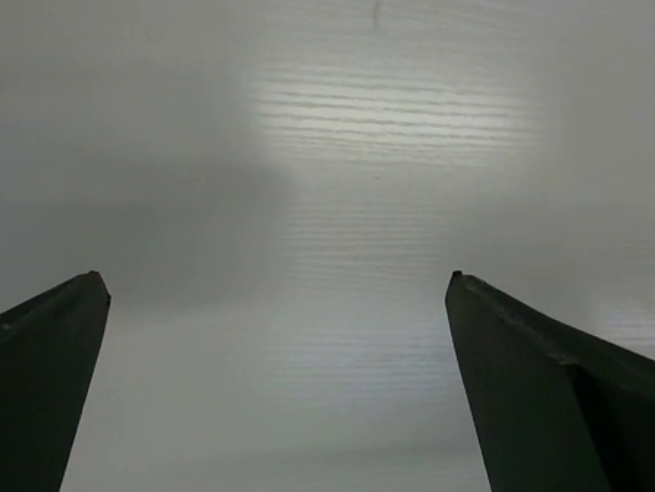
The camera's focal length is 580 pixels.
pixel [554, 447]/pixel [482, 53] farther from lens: pixel [482, 53]
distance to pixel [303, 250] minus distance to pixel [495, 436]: 5.5 inches
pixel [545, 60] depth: 10.2 inches
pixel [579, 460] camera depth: 3.2 inches
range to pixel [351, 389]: 11.1 inches
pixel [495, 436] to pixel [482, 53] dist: 7.3 inches
